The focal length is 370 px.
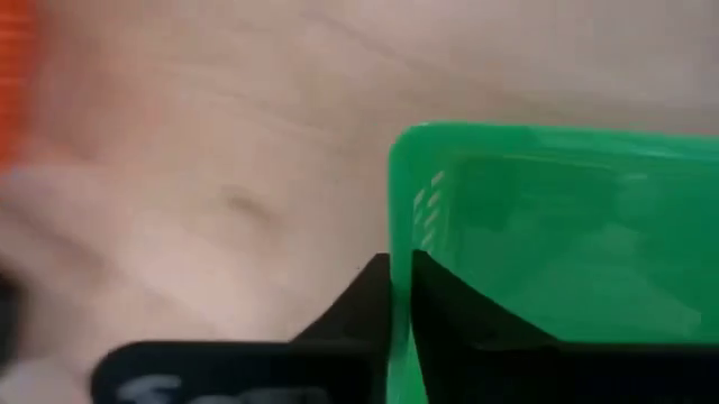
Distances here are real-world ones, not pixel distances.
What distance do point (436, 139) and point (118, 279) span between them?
0.187 m

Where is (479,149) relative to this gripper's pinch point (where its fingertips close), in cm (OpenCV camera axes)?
(3.0, -3.7, 1.6)

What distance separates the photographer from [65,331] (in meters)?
0.228

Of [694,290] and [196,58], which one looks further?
[196,58]

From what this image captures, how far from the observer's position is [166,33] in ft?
0.467

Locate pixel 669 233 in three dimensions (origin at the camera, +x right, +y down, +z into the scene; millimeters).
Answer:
(101, 10, 118)

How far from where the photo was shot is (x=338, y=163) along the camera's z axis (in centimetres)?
14.2

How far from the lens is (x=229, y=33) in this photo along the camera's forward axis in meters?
0.136

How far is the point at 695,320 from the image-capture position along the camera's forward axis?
123 millimetres

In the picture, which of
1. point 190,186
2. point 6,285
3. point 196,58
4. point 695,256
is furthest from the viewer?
point 6,285

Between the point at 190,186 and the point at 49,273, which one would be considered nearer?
the point at 190,186

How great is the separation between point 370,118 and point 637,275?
0.108 metres

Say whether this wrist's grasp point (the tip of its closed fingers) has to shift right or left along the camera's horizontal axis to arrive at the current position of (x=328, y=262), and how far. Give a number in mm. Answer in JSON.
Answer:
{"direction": "left", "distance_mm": 25}

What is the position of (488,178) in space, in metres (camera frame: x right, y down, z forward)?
(0.044, -0.009, 0.127)

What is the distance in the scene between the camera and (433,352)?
0.076 m

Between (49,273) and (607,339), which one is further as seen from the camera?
(49,273)

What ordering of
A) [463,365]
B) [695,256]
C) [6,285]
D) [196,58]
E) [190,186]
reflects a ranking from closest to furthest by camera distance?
1. [463,365]
2. [695,256]
3. [196,58]
4. [190,186]
5. [6,285]

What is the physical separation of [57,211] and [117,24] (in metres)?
0.110

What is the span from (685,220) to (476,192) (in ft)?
0.214

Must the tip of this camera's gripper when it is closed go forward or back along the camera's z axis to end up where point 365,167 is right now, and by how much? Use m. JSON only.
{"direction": "forward", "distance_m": 0.031}

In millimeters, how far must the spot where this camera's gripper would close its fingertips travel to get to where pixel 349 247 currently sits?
47

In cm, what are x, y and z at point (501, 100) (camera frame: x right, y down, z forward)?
(4.6, -3.4, 12.0)

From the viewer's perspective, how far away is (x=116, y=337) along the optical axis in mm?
217

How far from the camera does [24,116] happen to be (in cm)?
17.6

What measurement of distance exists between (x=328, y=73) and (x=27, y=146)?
0.166 m

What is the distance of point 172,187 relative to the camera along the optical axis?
167 mm

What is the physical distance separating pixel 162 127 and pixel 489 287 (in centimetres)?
15.1
